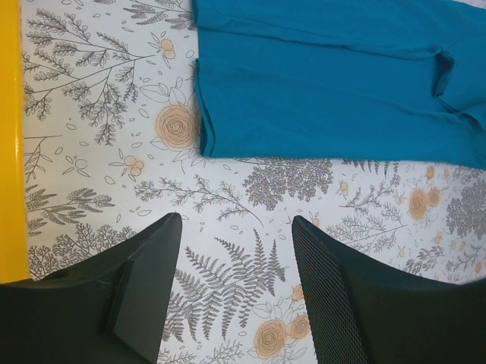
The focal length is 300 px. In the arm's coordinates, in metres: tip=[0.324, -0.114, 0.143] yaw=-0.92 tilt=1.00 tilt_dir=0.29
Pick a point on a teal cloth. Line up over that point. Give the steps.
Teal cloth: at (378, 80)
Where the gripper would land: (165, 208)
Offset right in the image ≈ 0.271 m
Offset up in the image ≈ 0.162 m
Image right, in the arm's axes = (cos(yaw), sin(yaw)) = (cos(-0.92), sin(-0.92)) = (0.606, -0.796)
Image up, in the arm's axes = (-sin(yaw), cos(yaw)) = (0.796, 0.606)
Move = offset right × image right + offset up × image up = 0.271 × (0.606, -0.796) + 0.162 × (0.796, 0.606) = (0.293, -0.118) m
Goal = tip + move = (0.324, -0.114) + (0.293, -0.118) = (0.617, -0.232) m
Length of the move = √(0.293² + (-0.118)²) = 0.316 m
Lined up to begin with (within 0.02 m)? 0.316 ≥ 0.02, so no
